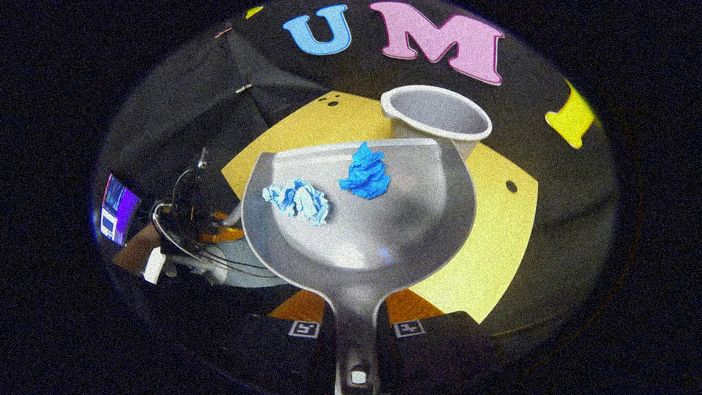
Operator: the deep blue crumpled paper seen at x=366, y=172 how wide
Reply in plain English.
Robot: 43 mm, roughly.
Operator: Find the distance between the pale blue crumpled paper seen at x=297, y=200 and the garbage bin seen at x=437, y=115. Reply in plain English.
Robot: Just about 371 mm.
